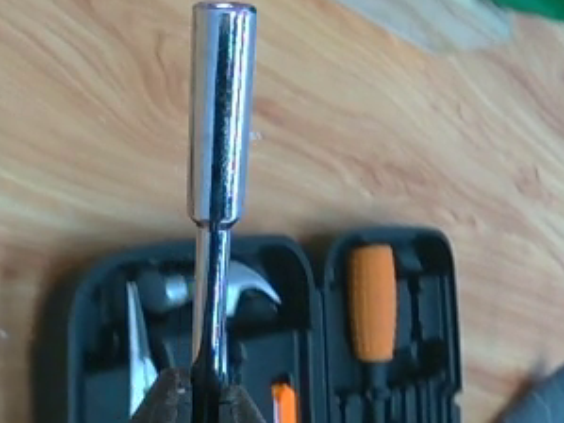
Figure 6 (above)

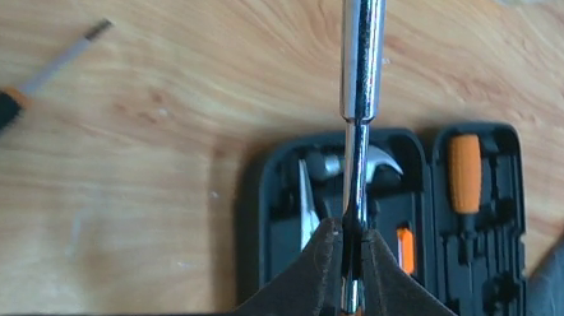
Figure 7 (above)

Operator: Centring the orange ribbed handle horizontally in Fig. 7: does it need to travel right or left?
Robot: left
